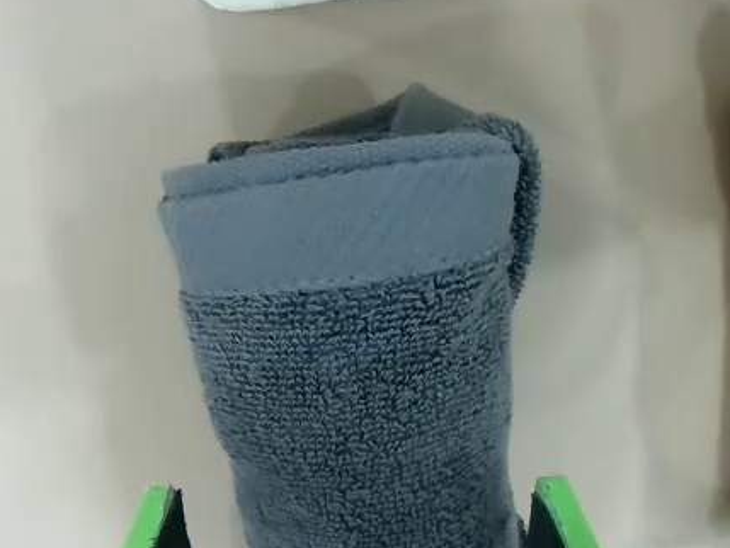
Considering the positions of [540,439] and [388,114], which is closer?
[388,114]

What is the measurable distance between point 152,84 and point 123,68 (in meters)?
0.011

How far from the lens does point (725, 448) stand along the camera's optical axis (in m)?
0.230

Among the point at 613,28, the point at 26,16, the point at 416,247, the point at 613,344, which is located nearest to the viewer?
the point at 416,247

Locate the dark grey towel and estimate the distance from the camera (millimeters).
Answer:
(359, 385), 125 millimeters

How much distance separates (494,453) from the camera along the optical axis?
146mm

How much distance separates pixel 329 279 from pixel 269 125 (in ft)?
0.285

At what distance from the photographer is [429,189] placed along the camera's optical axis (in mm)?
118

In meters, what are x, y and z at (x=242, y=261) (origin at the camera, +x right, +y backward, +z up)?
(-0.024, -0.121, 0.003)

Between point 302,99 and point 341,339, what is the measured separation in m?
0.096

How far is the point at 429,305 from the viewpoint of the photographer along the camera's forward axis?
0.123 meters

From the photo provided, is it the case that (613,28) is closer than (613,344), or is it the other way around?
(613,28)

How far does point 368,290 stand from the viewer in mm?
120

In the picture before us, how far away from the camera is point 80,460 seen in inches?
7.86

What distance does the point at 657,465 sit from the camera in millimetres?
227

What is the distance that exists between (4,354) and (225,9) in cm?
13.8

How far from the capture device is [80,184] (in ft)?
0.603

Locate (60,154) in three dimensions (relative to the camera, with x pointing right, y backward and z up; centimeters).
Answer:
(-9.8, -18.1, 4.0)
